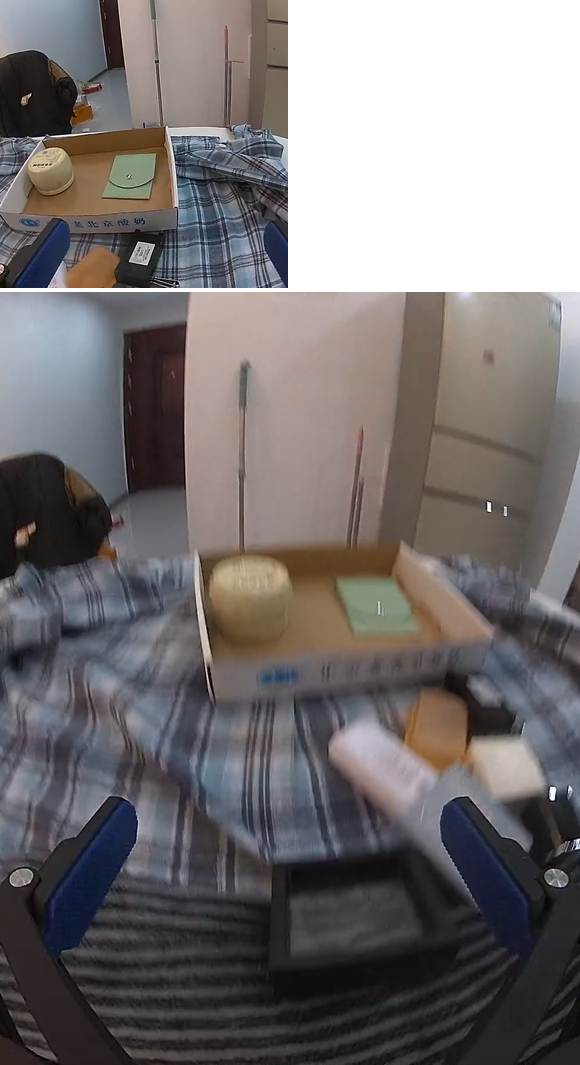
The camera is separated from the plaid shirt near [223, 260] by 22 centimeters.
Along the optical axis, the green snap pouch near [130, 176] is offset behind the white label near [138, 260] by 14 centimeters.
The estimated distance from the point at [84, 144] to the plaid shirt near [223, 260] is 30 centimeters.
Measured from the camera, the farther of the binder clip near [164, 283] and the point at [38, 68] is the point at [38, 68].
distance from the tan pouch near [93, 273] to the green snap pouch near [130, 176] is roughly 17 centimeters
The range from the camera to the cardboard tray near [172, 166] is 30 centimeters.
